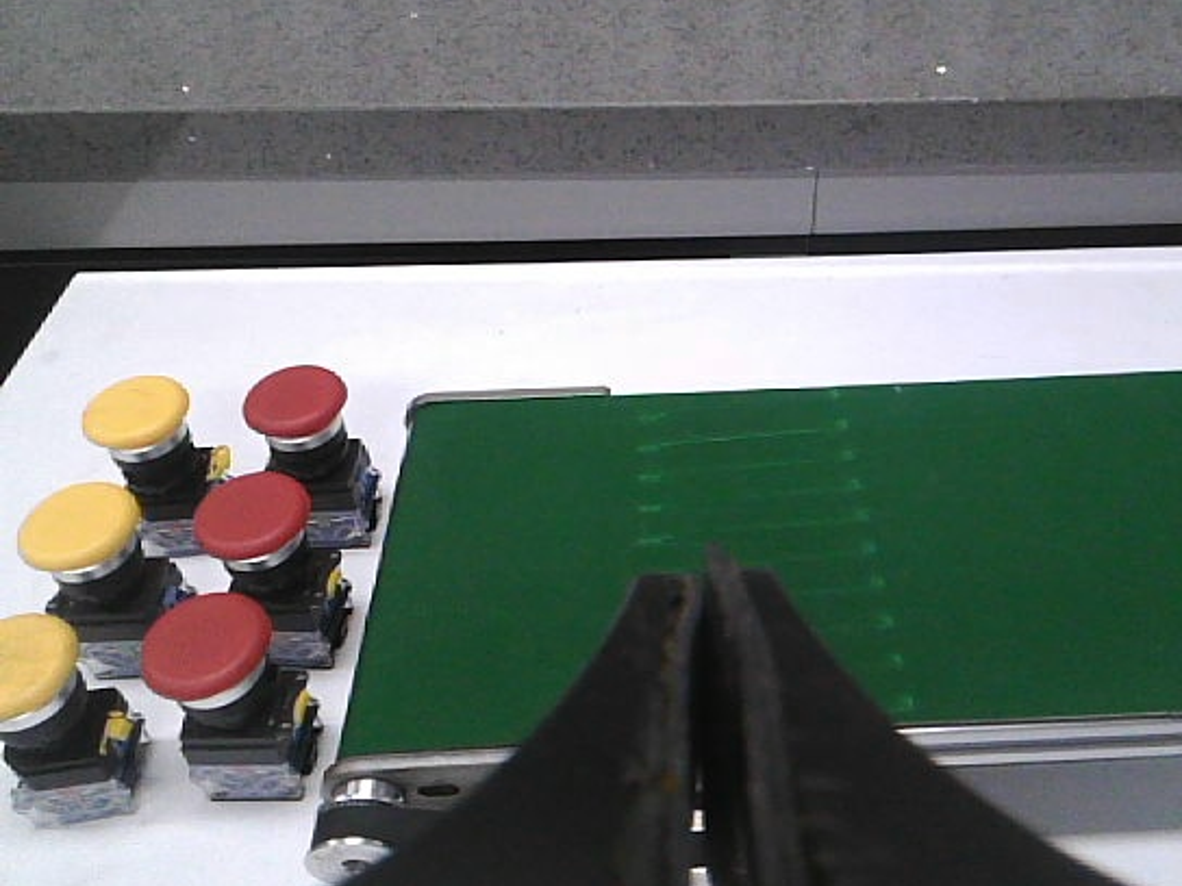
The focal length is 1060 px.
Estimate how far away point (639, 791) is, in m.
0.069
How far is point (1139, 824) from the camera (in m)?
0.357
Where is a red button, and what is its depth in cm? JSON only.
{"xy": [296, 400], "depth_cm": 41.2}
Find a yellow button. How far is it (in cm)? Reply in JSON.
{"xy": [137, 411], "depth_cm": 41.0}
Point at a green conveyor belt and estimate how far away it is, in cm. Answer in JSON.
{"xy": [1146, 541], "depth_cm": 36.0}
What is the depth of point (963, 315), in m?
0.561
